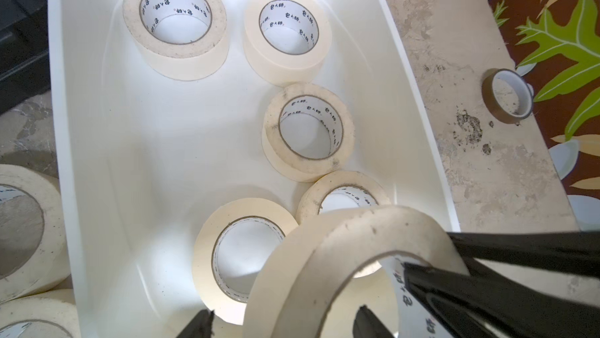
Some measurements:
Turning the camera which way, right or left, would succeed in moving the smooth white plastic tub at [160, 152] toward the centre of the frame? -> Left.
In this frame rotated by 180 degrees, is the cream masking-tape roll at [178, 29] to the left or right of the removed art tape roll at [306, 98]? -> Right.
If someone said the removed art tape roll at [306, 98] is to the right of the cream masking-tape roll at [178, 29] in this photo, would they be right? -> Yes.
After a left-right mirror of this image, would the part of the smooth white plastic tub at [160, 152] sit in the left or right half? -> Right.
